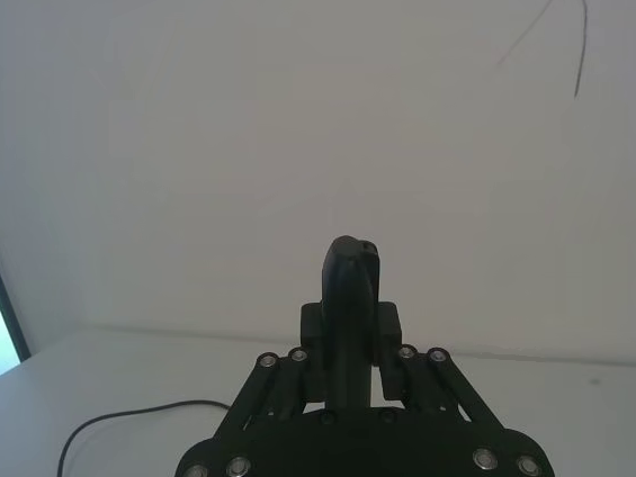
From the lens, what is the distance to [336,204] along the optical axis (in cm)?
59.6

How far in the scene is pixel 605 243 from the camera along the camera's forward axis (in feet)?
1.690

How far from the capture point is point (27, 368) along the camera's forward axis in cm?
70.8

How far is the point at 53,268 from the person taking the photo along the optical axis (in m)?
0.808

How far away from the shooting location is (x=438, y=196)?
55.1 cm

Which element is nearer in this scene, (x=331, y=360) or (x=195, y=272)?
(x=331, y=360)

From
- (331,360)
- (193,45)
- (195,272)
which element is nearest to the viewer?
(331,360)

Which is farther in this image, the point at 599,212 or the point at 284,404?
the point at 599,212

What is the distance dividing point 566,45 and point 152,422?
0.649 m

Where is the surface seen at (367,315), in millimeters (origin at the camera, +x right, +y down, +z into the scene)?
(17, 27, 153)

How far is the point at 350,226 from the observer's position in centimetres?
60.2

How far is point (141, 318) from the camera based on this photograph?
79.5 centimetres

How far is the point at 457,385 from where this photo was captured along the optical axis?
13.3 cm

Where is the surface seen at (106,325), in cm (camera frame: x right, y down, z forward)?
(-39.1, 16.1, 82.9)

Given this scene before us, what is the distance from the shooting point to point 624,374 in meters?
0.531

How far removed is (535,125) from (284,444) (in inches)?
19.37

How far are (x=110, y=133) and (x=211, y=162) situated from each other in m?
0.166

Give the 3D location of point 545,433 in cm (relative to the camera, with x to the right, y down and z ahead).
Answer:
(24.3, 20.9, 46.8)

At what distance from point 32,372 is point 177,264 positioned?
0.273 m

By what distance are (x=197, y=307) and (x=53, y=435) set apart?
25.9cm

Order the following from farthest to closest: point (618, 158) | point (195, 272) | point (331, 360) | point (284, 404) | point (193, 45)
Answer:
1. point (195, 272)
2. point (193, 45)
3. point (618, 158)
4. point (331, 360)
5. point (284, 404)

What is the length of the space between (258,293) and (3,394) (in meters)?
0.391

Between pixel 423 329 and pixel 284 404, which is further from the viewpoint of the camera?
pixel 423 329
